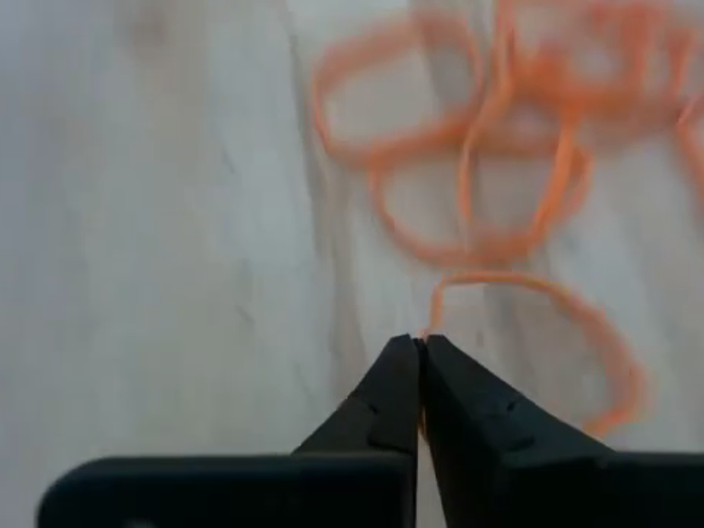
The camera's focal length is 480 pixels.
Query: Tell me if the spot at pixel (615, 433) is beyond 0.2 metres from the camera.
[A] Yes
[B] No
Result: B
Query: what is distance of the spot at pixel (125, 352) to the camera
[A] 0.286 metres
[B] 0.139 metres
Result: B
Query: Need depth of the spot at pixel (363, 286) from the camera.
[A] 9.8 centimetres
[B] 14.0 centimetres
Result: B
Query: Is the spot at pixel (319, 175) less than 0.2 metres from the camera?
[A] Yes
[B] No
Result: A
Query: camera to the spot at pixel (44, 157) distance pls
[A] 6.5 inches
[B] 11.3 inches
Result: A
